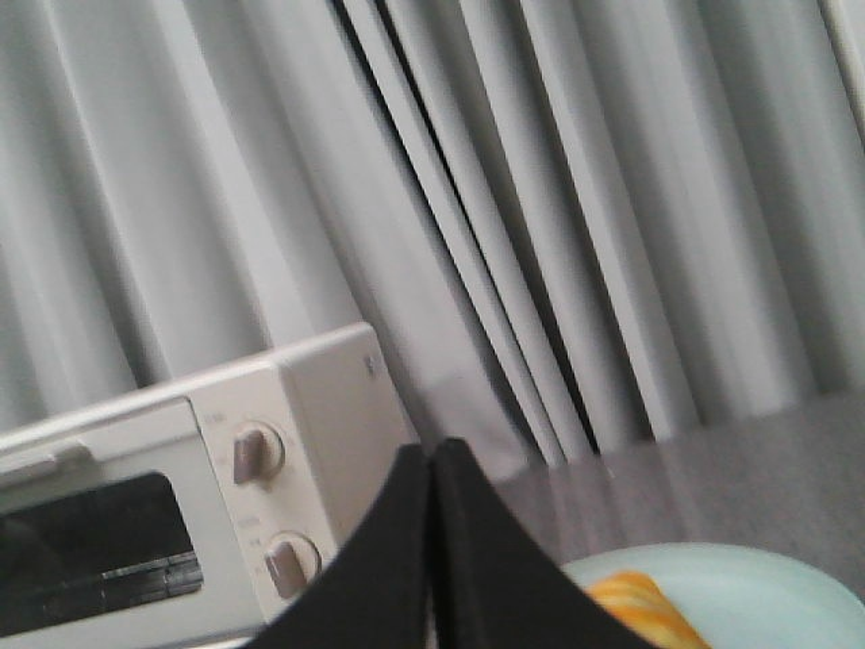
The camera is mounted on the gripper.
Along the direction of approach, how far does the smooth pale green plate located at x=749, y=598 lie ahead of the tips?

approximately 17.3 cm

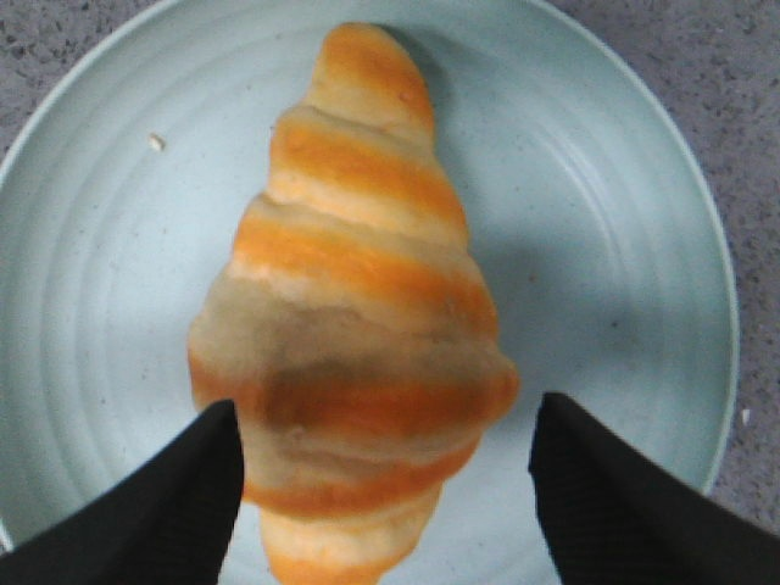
Along the direction of approach, how far does the smooth pale green plate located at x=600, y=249 lie ahead of the tips?

approximately 8.0 cm

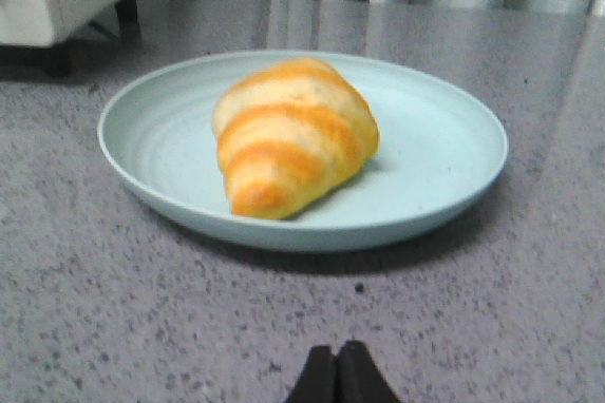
Along the direction of approach, how far does the golden-orange croissant lie ahead of the tips?

approximately 13.7 cm

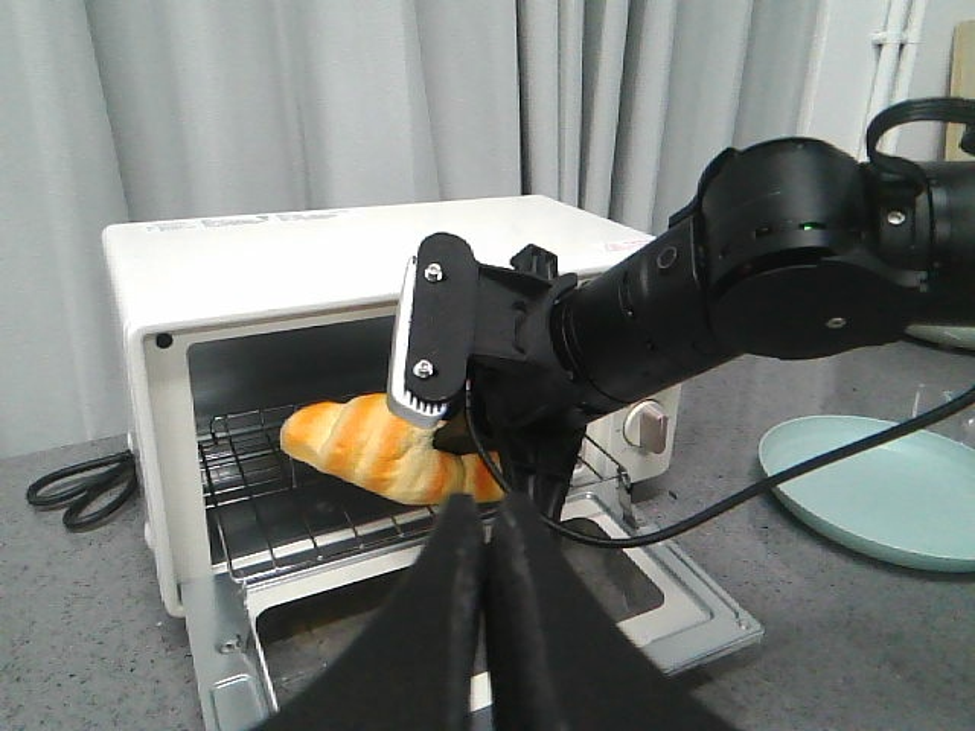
Along the direction of approach, how far does the golden-orange croissant lie ahead of the tips?

approximately 27.4 cm

